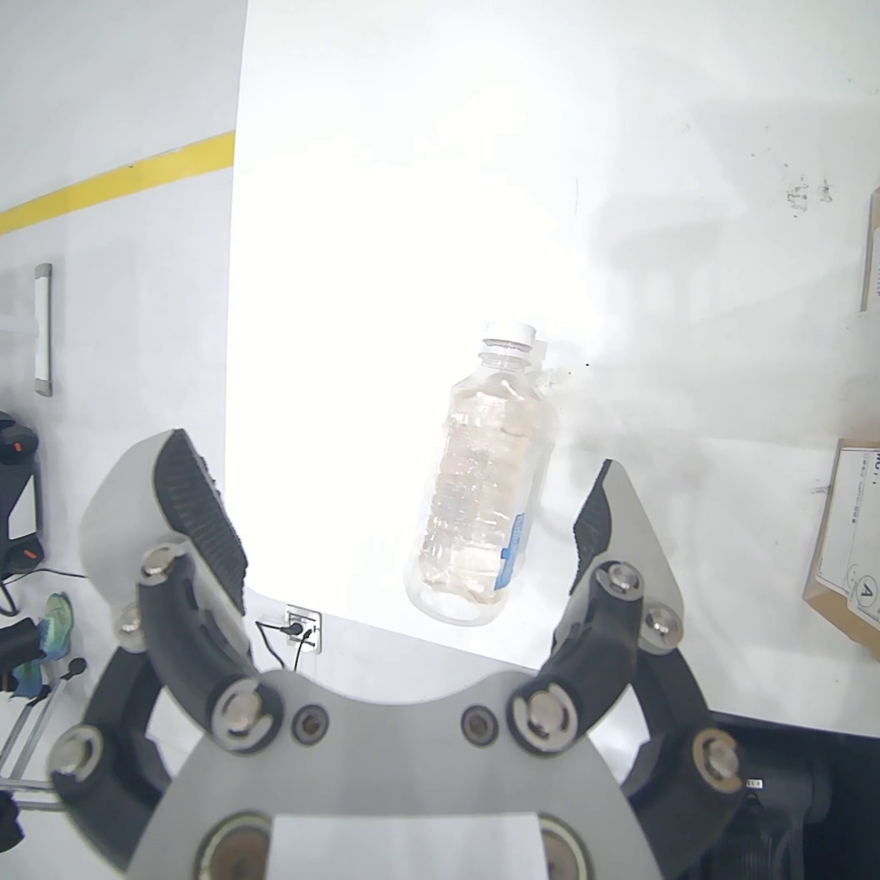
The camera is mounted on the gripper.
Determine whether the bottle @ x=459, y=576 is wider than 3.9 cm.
yes
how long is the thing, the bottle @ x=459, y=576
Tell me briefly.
It's about 21.4 cm long.
